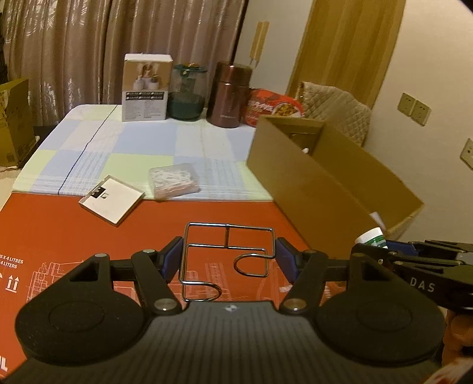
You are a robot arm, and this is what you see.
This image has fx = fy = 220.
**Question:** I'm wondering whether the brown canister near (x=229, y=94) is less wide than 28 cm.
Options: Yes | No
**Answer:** Yes

